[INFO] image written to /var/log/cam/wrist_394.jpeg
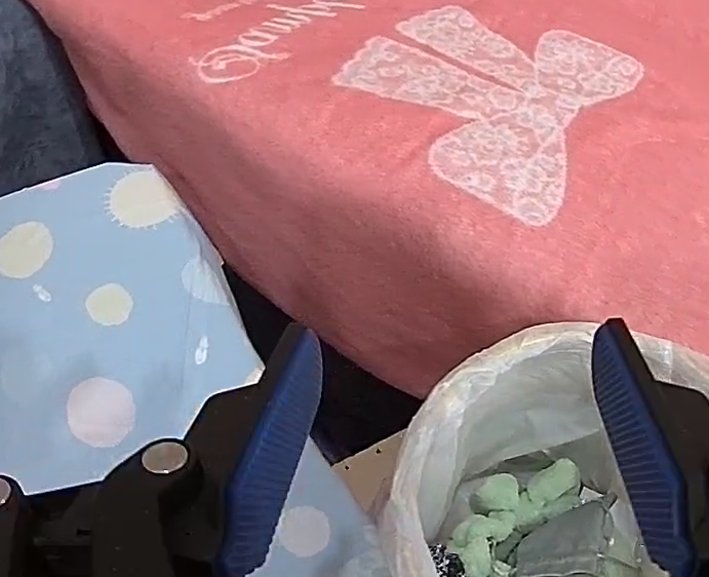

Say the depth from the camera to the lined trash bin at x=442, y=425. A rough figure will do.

about 37 centimeters

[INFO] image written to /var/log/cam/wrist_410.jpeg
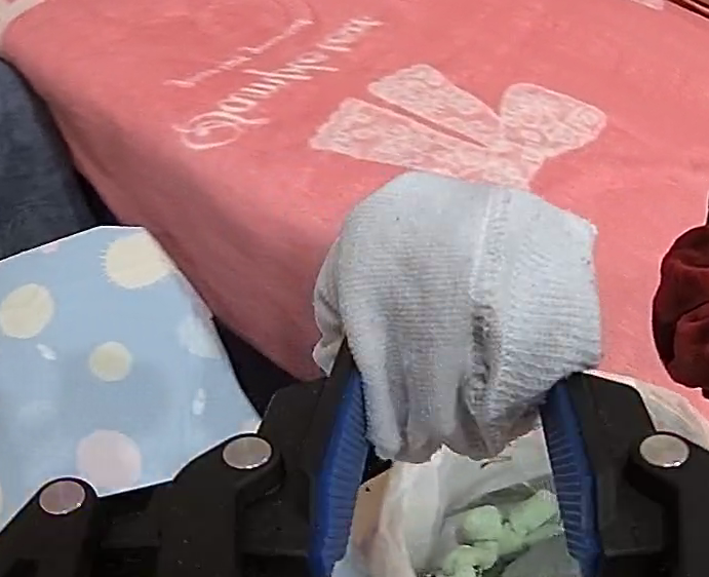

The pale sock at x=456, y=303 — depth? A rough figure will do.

about 10 centimeters

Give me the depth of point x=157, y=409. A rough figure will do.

about 43 centimeters

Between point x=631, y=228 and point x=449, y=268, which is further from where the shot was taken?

point x=631, y=228

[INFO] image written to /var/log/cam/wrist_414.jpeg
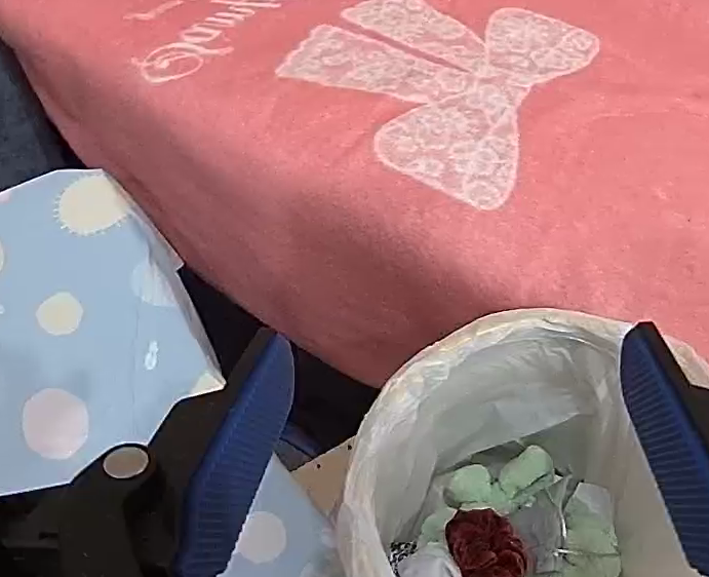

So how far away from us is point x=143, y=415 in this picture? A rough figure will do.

about 37 centimeters

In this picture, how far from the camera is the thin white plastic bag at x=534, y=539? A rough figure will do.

about 46 centimeters

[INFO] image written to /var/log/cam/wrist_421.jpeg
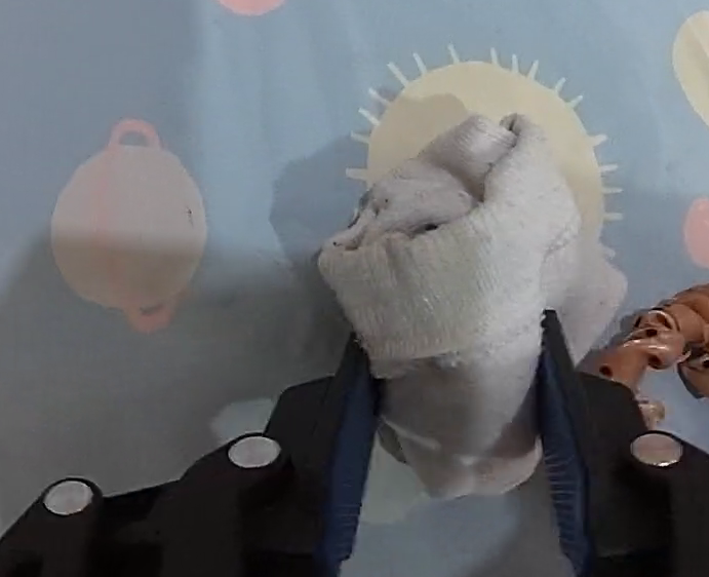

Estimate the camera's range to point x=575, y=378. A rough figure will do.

about 10 centimeters

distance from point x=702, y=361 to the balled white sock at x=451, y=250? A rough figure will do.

about 8 centimeters

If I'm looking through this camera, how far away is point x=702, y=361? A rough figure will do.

about 14 centimeters

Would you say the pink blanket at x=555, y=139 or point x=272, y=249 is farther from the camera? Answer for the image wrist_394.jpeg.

point x=272, y=249

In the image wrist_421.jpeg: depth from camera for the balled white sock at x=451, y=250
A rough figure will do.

about 9 centimeters

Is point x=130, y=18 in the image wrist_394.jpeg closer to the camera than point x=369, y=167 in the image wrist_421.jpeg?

no

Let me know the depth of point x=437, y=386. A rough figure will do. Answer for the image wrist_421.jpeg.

about 10 centimeters

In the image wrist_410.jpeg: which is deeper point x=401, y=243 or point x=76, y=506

point x=401, y=243

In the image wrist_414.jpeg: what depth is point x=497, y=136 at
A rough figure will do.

about 46 centimeters

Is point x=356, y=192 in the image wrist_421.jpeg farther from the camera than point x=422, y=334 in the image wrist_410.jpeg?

yes

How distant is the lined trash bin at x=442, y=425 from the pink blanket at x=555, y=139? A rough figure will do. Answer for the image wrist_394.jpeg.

about 26 centimeters

